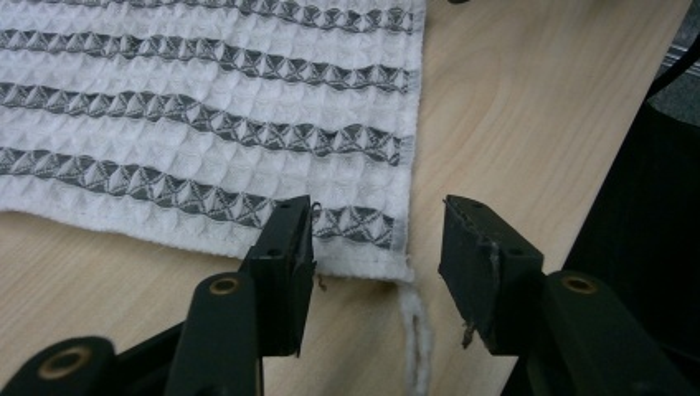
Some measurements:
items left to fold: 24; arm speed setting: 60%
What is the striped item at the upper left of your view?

It is a white towel with dark grey patterned stripes.

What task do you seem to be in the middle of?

Possibly grasping a towel's corner

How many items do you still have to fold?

24 items

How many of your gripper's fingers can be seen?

Two

Tell which is farther away: pixel 169,103 or pixel 184,287.

Pixel 169,103.

How far into the scene is pixel 446,131, counting from the camera?

5.4 in from the camera.

